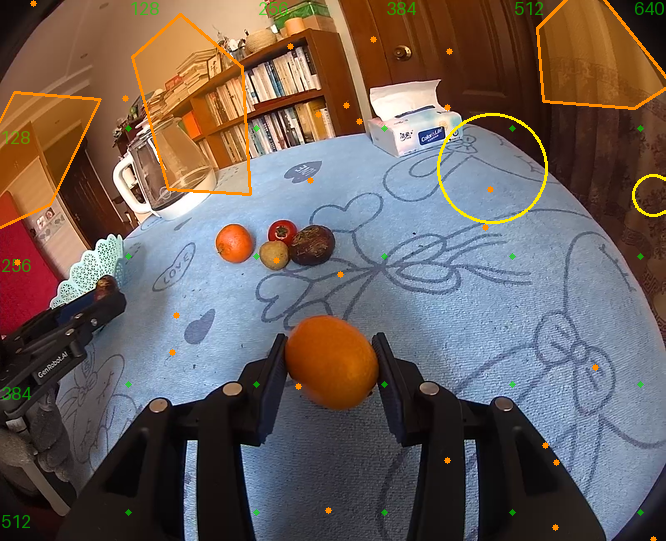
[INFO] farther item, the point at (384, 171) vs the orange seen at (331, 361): The point at (384, 171)
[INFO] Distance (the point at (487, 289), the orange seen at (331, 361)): 123 mm
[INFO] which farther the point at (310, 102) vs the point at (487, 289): The point at (310, 102)
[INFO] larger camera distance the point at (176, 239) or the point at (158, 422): The point at (176, 239)
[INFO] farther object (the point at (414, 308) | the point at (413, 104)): The point at (413, 104)
